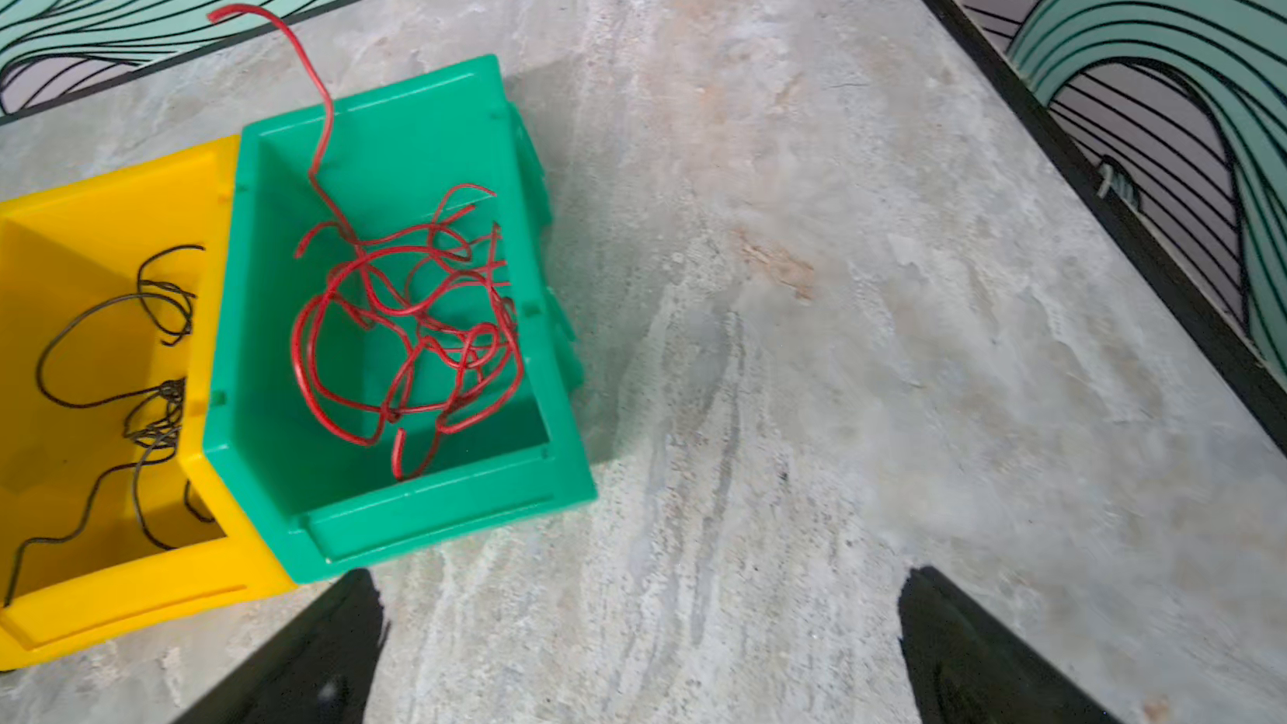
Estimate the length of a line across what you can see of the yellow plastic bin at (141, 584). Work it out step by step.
Actual size ≈ 18.2 cm
Edge pixels: (34, 195), (90, 645)
Size in the image = √((90 - 34)² + (645 - 195)²) = 453 px
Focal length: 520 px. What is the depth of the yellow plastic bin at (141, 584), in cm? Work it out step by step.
Depth = focal length × actual size / size in the image = 520 × 18.2 / 453 = 20.9 cm
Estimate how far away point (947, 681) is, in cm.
7.8
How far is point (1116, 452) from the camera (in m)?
0.21
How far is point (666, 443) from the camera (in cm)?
23.8
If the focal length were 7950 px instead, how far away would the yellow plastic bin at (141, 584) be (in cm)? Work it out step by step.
Depth = focal length × actual size / size in the image = 7950 × 18.2 / 453 = 319.4 cm
